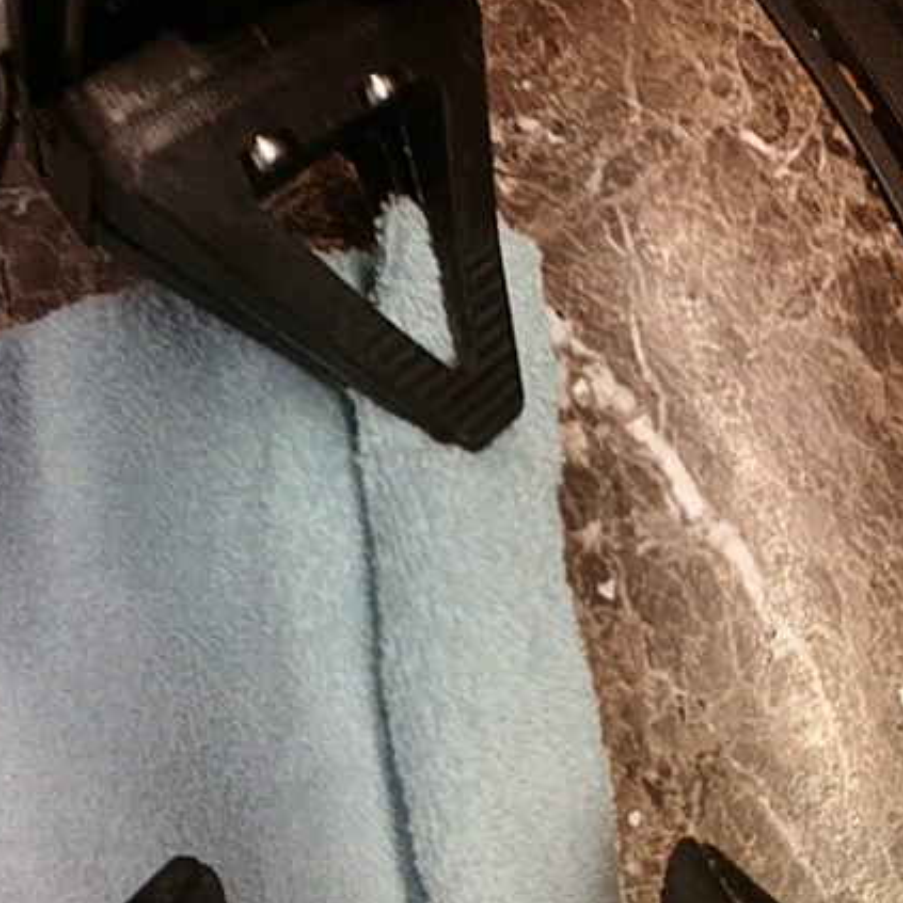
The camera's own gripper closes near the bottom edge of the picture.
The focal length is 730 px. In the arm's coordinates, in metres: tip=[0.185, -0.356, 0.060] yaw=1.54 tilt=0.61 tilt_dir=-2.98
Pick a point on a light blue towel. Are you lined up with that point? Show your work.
Light blue towel: pixel (178, 603)
Spot straight below the gripper: (463, 845)
Error right in the picture: about -0.058 m
Error up in the picture: about 0.043 m
Picture right, in the arm's axes = (cos(yaw), sin(yaw)) = (cos(1.54), sin(1.54)) = (0.031, 1.000)
Picture up, in the arm's axes = (-sin(yaw), cos(yaw)) = (-1.000, 0.031)
Move = error right * picture right + error up * picture up = -0.058 * (0.031, 1.000) + 0.043 * (-1.000, 0.031) = (-0.045, -0.057) m
Goal = tip + move = (0.185, -0.356) + (-0.045, -0.057) = (0.140, -0.413) m
Length of the move = sqrt((-0.045)^2 + (-0.057)^2) = 0.073 m
Lined up (within 0.02 m)? 0.073 >= 0.02, so no
